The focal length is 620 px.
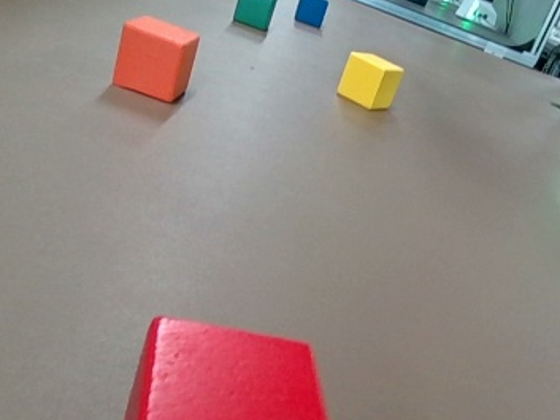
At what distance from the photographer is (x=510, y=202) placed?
0.554 metres

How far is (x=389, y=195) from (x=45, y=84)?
0.263 meters

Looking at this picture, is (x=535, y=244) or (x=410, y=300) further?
(x=535, y=244)

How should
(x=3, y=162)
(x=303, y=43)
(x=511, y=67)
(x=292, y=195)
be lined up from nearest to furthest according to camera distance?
(x=3, y=162) < (x=292, y=195) < (x=303, y=43) < (x=511, y=67)

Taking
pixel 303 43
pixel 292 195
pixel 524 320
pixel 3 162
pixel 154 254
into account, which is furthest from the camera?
pixel 303 43

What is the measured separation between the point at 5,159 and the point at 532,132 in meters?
0.776

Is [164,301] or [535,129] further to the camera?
[535,129]

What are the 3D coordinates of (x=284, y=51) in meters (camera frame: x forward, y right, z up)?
(0.836, 0.007, 0.213)

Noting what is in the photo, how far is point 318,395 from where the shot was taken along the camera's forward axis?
16.8cm

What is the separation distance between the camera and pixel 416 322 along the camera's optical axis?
0.313 m

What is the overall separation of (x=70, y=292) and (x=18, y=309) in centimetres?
2.3

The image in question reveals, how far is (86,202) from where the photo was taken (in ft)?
1.049

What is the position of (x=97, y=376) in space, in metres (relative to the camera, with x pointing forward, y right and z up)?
(0.216, -0.064, -0.058)

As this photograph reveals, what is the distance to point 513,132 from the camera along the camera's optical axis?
2.805ft

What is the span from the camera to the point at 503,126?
869 mm

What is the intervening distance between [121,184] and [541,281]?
0.932 ft

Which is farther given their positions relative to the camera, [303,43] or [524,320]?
[303,43]

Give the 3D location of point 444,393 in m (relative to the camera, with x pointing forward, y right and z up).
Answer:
(0.267, 0.073, -0.082)

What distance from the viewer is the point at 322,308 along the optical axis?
299mm

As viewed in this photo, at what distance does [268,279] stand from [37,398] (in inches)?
5.22

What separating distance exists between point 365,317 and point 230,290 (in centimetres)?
6.9

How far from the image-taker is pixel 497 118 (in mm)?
915

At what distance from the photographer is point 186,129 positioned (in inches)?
17.94
